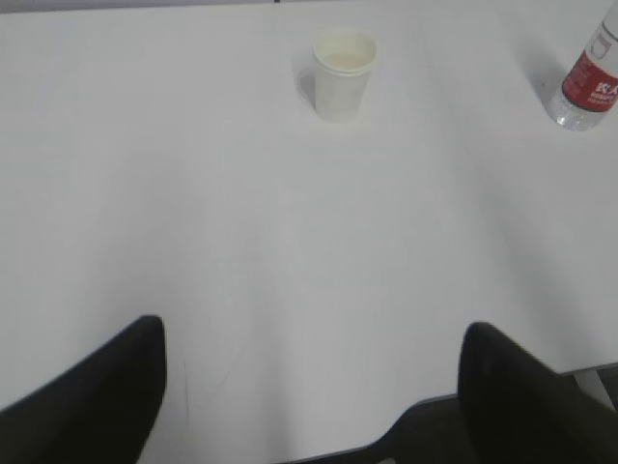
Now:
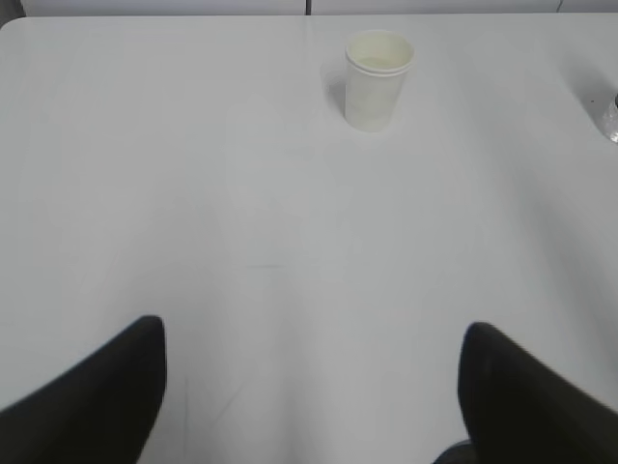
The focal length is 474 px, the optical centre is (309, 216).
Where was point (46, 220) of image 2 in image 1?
[42, 224]
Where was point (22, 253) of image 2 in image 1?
[23, 256]
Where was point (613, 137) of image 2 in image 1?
[560, 120]
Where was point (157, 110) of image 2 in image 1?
[137, 110]
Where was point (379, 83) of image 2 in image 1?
[346, 82]
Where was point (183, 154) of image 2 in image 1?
[165, 153]
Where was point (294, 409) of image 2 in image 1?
[278, 383]
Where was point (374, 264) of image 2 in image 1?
[345, 251]
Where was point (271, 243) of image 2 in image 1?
[252, 235]
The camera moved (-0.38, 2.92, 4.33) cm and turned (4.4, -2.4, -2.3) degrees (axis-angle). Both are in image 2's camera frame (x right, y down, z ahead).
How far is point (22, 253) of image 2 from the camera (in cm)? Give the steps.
Same point in image 1: (23, 256)
Lens distortion: small
Without the rotation = (23, 256) rotated by (-4.4, 2.4, 2.3) degrees = (45, 281)
Disparity in y = 281 - 253 = 28 px
Pixels from centre = 281 - 216 = 65 px
Depth = (focal length * move down - pixels from centre * move ahead) / disparity = (474 * 2.92 - 65 * 4.33) / 28 = (1384.08 - 281.45) / 28 = 1102.63 / 28 = 39.4 cm
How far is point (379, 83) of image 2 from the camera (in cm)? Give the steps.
Same point in image 1: (346, 82)
Lens distortion: small
Without the rotation = (346, 82) rotated by (-4.4, 2.4, 2.3) degrees = (370, 122)
Disparity in y = 122 - 83 = 39 px
Pixels from centre = 122 - 216 = -94 px
Depth = (focal length * move down - pixels from centre * move ahead) / disparity = (474 * 2.92 - (-94) * 4.33) / 39 = (1384.08 - (-407.02)) / 39 = 1791.1 / 39 = 45.9 cm
